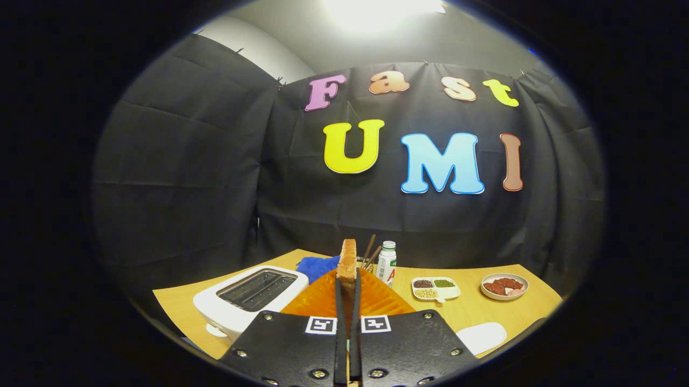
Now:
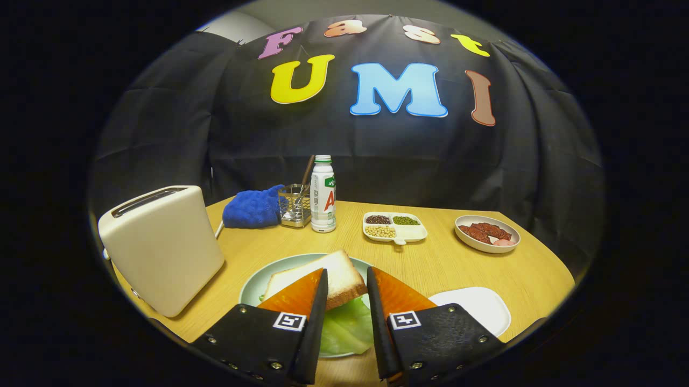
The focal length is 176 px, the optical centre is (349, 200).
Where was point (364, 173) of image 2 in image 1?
[411, 243]
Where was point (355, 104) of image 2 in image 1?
[406, 181]
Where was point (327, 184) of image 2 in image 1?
[391, 264]
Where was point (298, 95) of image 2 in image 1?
[353, 165]
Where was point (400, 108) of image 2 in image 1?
[444, 187]
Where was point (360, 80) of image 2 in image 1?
[409, 155]
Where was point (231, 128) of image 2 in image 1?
[283, 186]
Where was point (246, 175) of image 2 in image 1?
[298, 233]
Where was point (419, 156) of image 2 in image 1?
[458, 228]
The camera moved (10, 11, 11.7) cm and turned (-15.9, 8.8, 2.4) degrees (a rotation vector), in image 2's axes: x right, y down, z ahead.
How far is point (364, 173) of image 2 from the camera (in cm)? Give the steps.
Same point in image 1: (411, 243)
Lens distortion: too large to triangulate
Depth: about 63.5 cm
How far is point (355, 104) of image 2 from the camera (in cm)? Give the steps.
Same point in image 1: (406, 181)
Lens distortion: too large to triangulate
Depth: about 56.8 cm
